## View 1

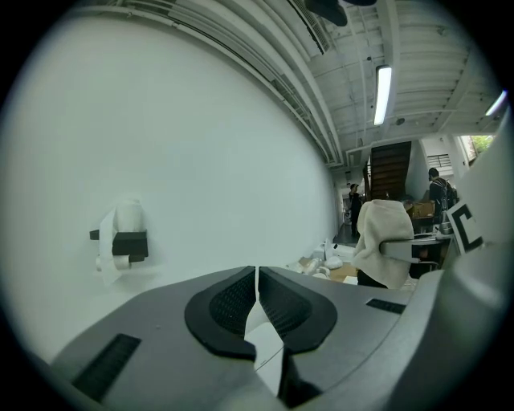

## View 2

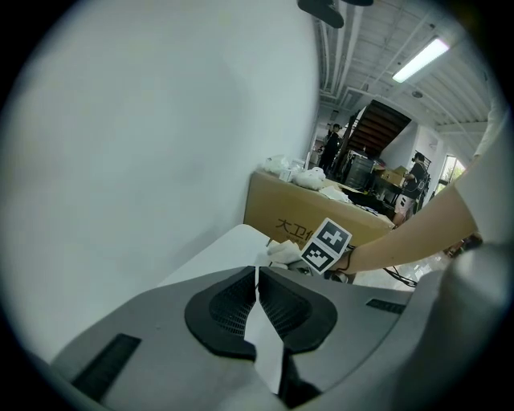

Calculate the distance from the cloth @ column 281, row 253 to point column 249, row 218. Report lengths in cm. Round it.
48 cm
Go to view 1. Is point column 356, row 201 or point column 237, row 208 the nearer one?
point column 237, row 208
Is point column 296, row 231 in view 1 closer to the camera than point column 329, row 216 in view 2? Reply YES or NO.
NO
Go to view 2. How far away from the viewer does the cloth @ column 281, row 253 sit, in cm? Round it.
33 cm
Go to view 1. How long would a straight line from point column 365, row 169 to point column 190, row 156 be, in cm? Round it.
539 cm
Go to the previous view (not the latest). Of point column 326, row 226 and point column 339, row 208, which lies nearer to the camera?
point column 326, row 226
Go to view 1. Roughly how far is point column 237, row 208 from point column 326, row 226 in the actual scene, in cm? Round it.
236 cm
